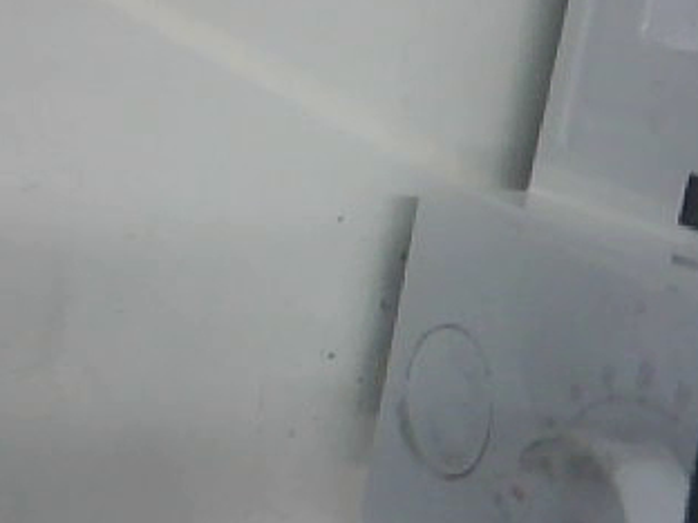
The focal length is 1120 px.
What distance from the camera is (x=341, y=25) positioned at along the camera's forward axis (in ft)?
0.96

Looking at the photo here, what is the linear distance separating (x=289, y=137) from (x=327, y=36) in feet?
0.09

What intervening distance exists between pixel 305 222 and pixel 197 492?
0.08 metres

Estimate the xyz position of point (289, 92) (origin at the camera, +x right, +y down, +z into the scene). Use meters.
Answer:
(-0.015, -0.044, 0.289)

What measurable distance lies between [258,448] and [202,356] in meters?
0.03

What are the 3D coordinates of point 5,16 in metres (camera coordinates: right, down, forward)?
(-0.079, -0.056, 0.250)

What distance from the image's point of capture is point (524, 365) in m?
0.25

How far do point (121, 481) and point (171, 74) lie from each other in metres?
0.11

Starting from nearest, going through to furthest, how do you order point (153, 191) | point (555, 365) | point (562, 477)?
point (562, 477) < point (555, 365) < point (153, 191)

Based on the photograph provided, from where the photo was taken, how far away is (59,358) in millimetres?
277

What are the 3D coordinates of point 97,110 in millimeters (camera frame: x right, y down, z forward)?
(-61, -37, 266)

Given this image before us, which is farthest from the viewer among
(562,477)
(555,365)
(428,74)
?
(428,74)

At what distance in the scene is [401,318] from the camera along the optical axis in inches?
11.75

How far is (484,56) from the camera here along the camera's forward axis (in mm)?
314

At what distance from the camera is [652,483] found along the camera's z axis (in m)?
0.21

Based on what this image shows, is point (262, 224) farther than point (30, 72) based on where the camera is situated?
Yes

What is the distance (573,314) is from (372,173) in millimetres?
86

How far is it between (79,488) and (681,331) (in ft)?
0.52

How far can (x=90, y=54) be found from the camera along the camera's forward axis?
0.26 meters

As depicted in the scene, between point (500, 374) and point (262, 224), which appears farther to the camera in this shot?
point (262, 224)

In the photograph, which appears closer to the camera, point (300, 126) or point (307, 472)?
point (300, 126)

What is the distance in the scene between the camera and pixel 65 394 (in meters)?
0.28

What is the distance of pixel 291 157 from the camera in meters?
0.29
